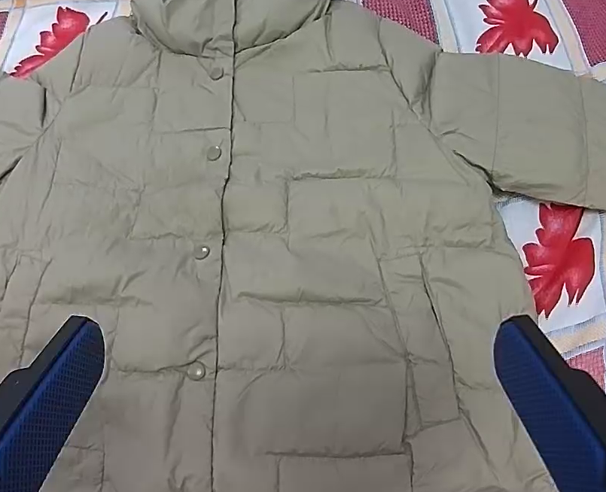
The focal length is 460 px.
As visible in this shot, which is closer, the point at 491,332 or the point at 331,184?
the point at 491,332

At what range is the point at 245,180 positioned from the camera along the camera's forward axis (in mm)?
433

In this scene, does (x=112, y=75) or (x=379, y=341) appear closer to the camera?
(x=379, y=341)

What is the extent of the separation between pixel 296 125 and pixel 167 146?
0.440 feet

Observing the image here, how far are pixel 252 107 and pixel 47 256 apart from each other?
0.257 metres

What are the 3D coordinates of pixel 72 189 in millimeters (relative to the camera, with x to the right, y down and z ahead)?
(-234, -52, 429)

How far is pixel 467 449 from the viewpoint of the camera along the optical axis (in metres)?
0.339

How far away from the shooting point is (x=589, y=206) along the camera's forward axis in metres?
0.395

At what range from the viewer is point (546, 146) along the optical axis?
412 mm

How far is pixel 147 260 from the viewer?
1.306ft

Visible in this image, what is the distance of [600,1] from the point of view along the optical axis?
48.6 cm

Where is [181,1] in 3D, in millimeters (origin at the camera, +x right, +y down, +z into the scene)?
(-140, -277, 465)

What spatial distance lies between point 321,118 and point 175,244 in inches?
7.41

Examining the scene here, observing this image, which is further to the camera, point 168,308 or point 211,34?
point 211,34

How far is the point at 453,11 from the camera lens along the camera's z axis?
1.672ft

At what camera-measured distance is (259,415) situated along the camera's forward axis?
1.144 feet

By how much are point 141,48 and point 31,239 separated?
0.824 ft

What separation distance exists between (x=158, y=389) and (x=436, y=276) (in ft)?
0.836

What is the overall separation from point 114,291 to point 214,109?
0.215 meters

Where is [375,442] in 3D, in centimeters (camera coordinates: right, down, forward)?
(5.6, 15.6, 34.1)

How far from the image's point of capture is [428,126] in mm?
439
